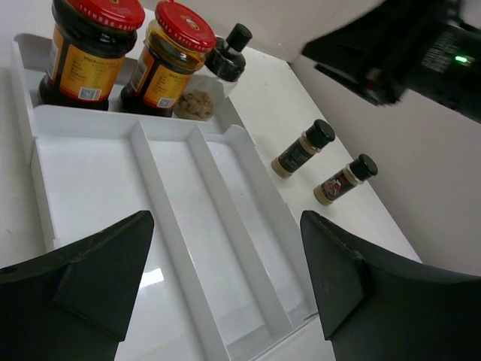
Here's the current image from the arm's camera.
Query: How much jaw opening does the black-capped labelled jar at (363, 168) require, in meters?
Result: Somewhere near 0.036 m.
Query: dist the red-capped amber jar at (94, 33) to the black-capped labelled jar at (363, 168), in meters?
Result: It comes to 0.397 m.
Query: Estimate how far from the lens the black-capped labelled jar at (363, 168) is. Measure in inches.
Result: I'd say 18.0 in.
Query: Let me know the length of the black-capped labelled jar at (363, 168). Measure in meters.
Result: Somewhere around 0.110 m.
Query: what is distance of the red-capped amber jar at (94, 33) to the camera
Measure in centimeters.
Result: It's 22.8 cm away.
